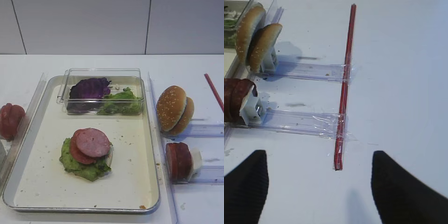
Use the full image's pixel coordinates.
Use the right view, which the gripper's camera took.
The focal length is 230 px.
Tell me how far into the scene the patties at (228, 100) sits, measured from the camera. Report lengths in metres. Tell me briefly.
Somewhere near 0.301 metres.
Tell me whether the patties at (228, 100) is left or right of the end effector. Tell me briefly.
From what I can see, left.
